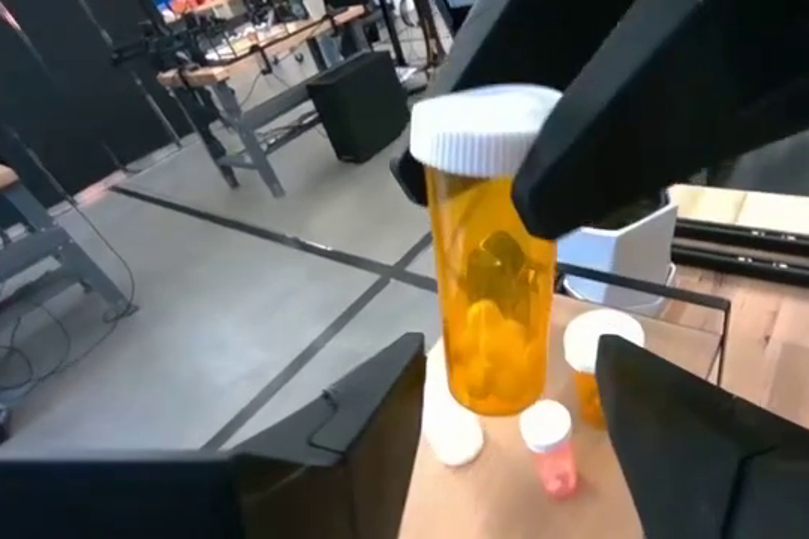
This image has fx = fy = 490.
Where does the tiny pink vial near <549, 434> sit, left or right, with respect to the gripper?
For the tiny pink vial near <549, 434>, it's right.

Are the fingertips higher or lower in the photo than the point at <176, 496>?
The fingertips are higher in the photo.

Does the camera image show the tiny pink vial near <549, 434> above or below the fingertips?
In the camera image, the tiny pink vial near <549, 434> is below the fingertips.

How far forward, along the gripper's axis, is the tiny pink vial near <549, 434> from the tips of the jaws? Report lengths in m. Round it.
0.11 meters in the pointing direction.

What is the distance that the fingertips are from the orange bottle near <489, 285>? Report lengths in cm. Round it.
That's about 2 centimeters.

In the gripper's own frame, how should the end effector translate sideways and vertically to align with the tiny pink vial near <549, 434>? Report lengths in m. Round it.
It's 0.03 meters to the right and 0.11 meters down in the gripper's frame.

